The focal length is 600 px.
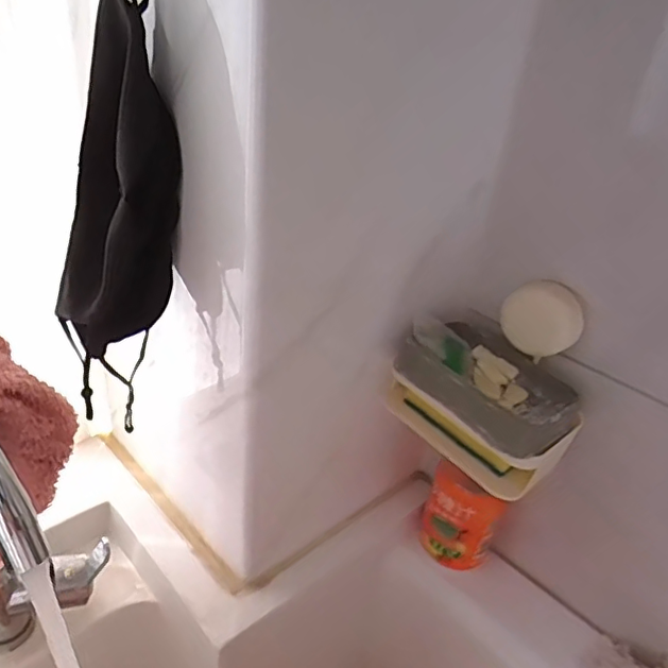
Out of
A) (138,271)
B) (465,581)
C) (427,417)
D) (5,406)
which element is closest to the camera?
(5,406)

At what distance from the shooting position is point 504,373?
0.497 m

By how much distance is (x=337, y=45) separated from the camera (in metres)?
0.545

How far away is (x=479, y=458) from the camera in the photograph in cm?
48.1

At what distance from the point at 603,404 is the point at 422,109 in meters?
0.273

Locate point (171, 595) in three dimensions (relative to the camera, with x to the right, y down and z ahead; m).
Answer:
(-0.143, 0.228, 0.508)

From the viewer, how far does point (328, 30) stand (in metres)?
0.544

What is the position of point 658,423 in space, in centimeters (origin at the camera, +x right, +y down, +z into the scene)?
(22.5, 6.3, 46.3)

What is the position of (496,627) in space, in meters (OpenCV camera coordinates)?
(0.135, 0.252, 0.542)

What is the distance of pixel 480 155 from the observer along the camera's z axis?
493 millimetres

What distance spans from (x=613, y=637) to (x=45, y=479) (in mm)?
474

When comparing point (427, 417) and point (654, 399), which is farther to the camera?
point (427, 417)

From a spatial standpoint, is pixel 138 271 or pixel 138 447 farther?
pixel 138 447

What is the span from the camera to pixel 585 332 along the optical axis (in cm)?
47.5

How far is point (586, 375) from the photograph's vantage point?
0.488 metres

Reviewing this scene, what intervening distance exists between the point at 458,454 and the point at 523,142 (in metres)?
0.241

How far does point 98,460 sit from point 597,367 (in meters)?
0.482

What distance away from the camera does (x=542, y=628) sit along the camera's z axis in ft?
1.791

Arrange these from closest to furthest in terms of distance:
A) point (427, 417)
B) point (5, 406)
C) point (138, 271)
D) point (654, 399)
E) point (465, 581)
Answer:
point (5, 406) → point (138, 271) → point (654, 399) → point (427, 417) → point (465, 581)

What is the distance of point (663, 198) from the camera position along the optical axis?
41.6 cm

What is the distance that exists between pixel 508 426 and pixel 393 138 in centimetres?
25.9

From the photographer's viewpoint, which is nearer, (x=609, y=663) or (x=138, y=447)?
(x=609, y=663)

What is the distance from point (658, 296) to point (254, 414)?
280mm
